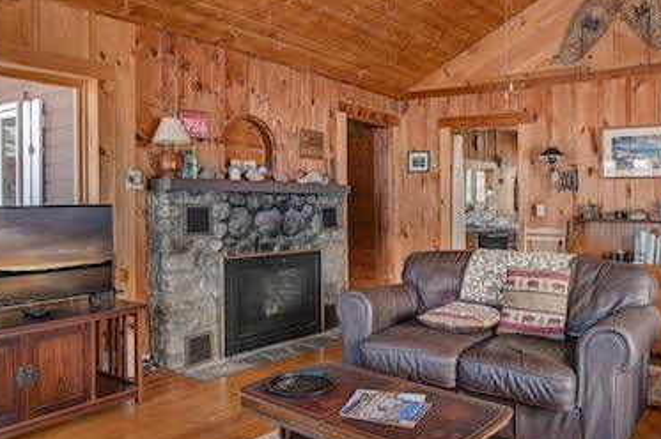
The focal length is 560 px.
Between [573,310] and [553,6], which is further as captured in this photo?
[553,6]

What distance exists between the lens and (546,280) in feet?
10.5

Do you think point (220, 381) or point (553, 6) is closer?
point (220, 381)

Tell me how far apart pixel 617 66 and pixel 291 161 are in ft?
10.8

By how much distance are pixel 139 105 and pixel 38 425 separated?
2237 millimetres

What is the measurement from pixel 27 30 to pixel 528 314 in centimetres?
355

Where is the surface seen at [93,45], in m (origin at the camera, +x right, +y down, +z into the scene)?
(-1.60, -1.20, 4.05)

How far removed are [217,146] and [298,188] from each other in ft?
2.58

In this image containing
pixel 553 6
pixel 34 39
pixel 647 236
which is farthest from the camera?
pixel 553 6

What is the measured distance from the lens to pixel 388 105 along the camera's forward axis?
6.59 metres

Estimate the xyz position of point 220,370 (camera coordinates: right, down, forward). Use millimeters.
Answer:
(-802, 1141, 4347)

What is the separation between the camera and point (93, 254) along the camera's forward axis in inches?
146

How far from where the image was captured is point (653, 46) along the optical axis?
4884mm

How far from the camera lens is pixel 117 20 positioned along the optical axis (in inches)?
164

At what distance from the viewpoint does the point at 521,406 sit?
8.86 ft

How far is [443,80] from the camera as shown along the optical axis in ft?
20.7

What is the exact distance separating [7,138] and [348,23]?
2.77 metres

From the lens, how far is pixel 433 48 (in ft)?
19.2

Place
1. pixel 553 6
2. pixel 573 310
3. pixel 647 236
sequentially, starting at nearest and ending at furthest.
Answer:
1. pixel 573 310
2. pixel 647 236
3. pixel 553 6

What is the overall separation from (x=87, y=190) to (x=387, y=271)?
377cm

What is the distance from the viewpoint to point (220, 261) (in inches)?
183

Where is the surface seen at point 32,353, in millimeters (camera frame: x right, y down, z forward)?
(-1584, 722, 3246)

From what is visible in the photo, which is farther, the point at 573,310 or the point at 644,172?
the point at 644,172
